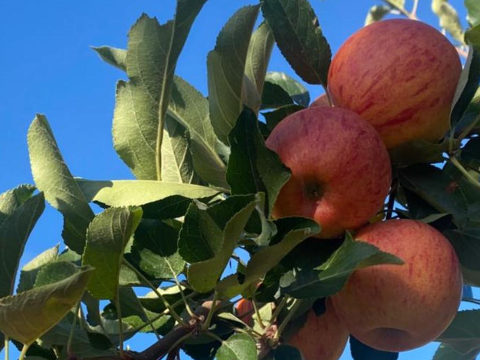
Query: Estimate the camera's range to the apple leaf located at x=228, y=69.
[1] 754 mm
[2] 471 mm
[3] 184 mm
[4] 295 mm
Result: [2]
